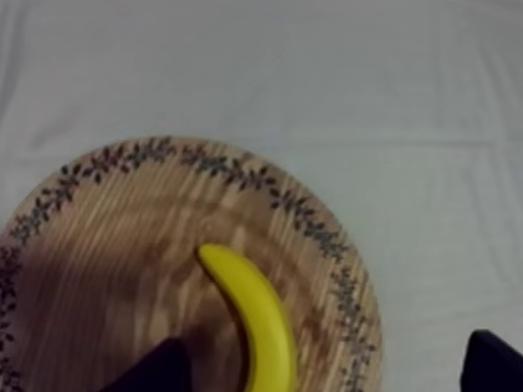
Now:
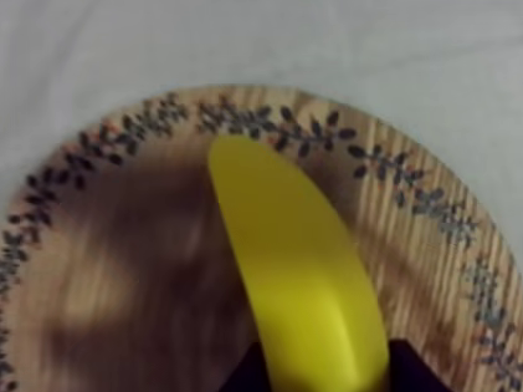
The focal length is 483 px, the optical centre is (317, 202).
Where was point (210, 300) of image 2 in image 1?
[168, 268]
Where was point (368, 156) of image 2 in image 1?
[281, 196]
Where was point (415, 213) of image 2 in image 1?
[305, 235]
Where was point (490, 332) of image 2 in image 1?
[348, 319]
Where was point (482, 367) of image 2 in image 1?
[341, 343]
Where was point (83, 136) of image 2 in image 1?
[106, 150]
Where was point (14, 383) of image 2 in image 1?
[13, 306]
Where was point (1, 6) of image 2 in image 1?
[57, 50]
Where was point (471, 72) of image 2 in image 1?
[355, 157]
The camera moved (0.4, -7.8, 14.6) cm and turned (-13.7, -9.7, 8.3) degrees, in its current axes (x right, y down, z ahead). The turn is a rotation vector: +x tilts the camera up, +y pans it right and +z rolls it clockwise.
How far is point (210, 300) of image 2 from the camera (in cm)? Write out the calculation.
Match in image 1: (168, 268)
Lens distortion: too large to triangulate
Estimated depth ~ 24.6 cm
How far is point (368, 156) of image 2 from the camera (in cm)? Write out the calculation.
Match in image 1: (281, 196)
Lens distortion: small
Corrected for the turn = (281, 196) rotated by (13.7, 9.7, -8.3) degrees = (354, 77)
Shift in y = 77 - 156 = -79 px
Pixels from centre = 77 - 202 = -125 px
Depth = (focal length * move down - pixels from centre * move ahead) / shift = (483 * (-7.8) - (-125) * 14.6) / (-79) = (-3767.4 - (-1825)) / (-79) = -1942.4 / (-79) = 24.6 cm
